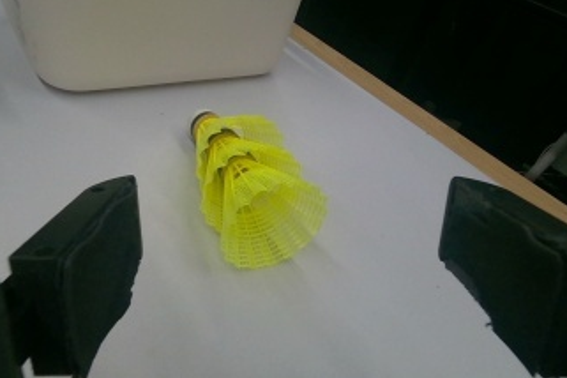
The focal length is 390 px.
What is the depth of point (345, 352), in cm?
20.4
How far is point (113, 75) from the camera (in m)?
0.313
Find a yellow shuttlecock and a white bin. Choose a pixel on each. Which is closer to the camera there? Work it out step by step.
Yellow shuttlecock: at (262, 205), depth ≈ 24.7 cm
White bin: at (126, 23), depth ≈ 28.8 cm
Depths: 24.7 < 28.8
Closer: yellow shuttlecock
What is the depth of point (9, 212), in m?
0.214
